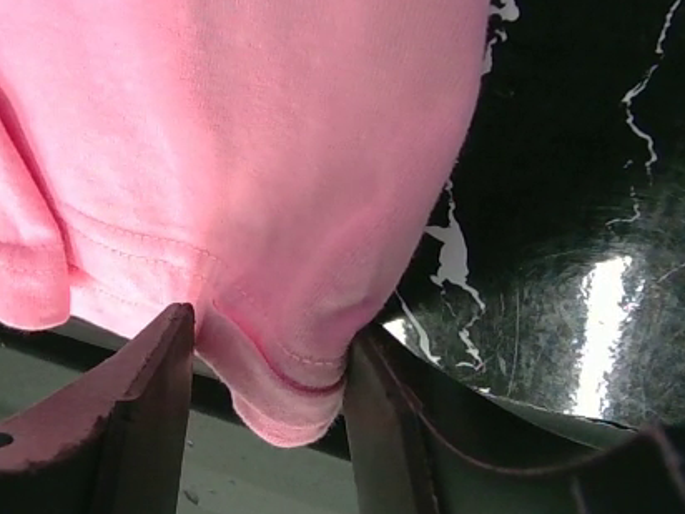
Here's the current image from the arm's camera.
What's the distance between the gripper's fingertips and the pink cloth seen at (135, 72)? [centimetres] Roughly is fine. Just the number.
6

